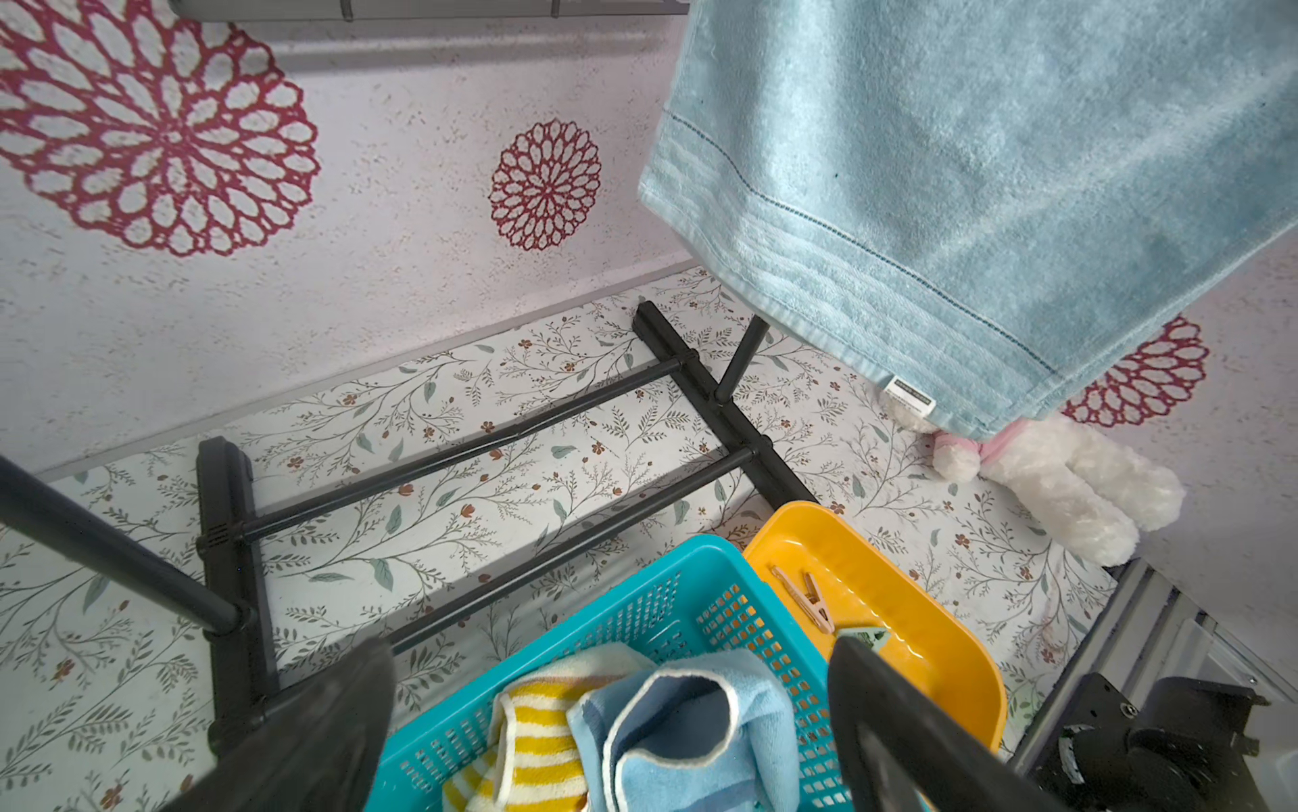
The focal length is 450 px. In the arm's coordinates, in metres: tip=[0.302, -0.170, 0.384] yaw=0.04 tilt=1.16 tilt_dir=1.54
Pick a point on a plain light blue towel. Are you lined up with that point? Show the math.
Plain light blue towel: at (982, 175)
Spot straight below the gripper: (558, 752)
Offset right in the image ≈ 0.212 m
Offset up in the image ≈ 0.238 m
Image right, in the arm's axes = (cos(yaw), sin(yaw)) = (cos(0.04), sin(0.04)) = (0.999, 0.040)
Image up, in the arm's axes = (-sin(yaw), cos(yaw)) = (-0.040, 0.999)
Move = offset right * image right + offset up * image up = 0.212 * (0.999, 0.040) + 0.238 * (-0.040, 0.999) = (0.202, 0.246) m
Goal = tip + move = (0.302, -0.170) + (0.202, 0.246) = (0.504, 0.076) m
Distance to move = sqrt(0.202^2 + 0.246^2) = 0.318 m
Lined up (within 0.02 m)? 0.318 >= 0.02, so no
